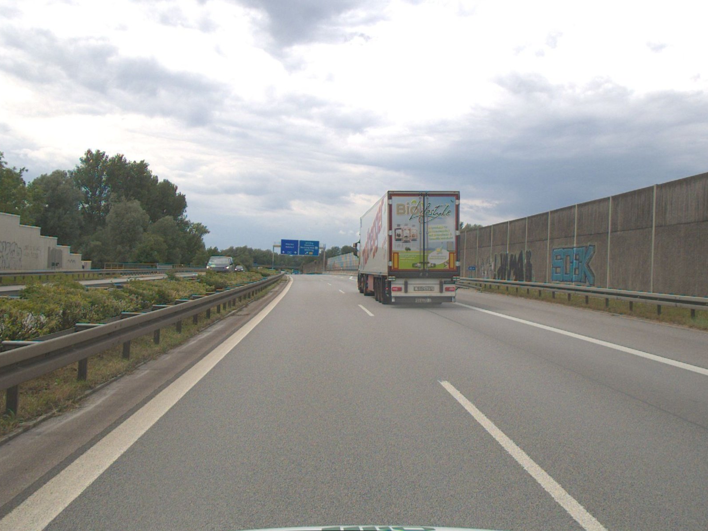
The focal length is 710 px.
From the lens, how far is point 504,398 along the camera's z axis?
831cm

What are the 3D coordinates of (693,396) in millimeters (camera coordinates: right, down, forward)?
(3967, 1458, 8429)

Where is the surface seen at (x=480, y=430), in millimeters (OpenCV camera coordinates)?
(1166, 1457, 6637)

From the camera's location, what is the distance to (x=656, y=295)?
20552mm

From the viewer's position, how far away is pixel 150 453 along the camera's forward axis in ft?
19.3

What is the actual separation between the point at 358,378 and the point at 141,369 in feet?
10.7

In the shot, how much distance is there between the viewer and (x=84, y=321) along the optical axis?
909cm

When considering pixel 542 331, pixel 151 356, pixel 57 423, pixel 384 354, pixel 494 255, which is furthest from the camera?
pixel 494 255

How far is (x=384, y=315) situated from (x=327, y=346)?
28.0ft

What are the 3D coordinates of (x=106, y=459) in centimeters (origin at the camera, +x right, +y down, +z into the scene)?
(-196, 147, 564)

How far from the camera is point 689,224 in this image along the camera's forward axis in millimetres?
22836

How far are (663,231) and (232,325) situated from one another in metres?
15.3

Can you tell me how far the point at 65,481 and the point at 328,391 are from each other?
398 centimetres

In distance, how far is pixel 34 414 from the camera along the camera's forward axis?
6922 millimetres

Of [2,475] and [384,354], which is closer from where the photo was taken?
[2,475]

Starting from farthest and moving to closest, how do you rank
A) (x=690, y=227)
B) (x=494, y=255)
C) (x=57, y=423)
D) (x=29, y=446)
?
(x=494, y=255), (x=690, y=227), (x=57, y=423), (x=29, y=446)

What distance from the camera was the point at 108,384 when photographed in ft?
29.5

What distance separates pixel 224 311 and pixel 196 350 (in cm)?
867

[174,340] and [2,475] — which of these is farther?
[174,340]

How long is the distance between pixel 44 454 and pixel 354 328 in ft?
38.6

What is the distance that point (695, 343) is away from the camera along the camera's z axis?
1398 cm

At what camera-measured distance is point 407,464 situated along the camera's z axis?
215 inches
